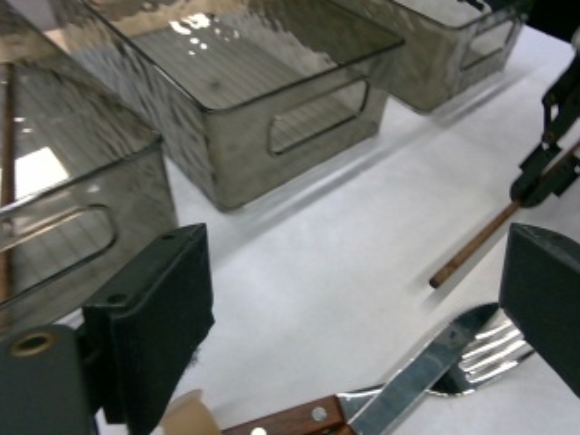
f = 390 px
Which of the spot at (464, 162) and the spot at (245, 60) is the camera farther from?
the spot at (245, 60)
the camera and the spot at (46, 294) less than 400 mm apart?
yes
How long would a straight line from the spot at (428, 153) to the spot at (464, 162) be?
around 29 mm
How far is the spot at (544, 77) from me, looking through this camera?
around 391 mm
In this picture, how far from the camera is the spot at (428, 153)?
around 301 mm
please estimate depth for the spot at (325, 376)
around 189 mm
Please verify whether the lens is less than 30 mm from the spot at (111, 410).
no
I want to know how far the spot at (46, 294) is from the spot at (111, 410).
around 140 mm
